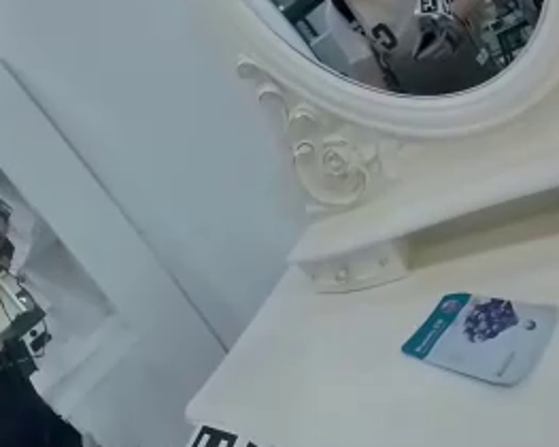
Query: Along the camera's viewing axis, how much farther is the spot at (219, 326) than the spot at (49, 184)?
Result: 10.3 inches.
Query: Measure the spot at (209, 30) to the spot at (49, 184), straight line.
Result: 27.2 inches.
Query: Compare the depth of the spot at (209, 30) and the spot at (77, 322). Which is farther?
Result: The spot at (77, 322).
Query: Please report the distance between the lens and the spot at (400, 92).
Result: 20.6 inches.
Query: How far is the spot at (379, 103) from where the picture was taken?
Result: 20.3 inches.
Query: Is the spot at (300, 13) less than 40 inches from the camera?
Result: Yep.
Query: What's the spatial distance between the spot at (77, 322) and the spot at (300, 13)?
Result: 65.5 inches.
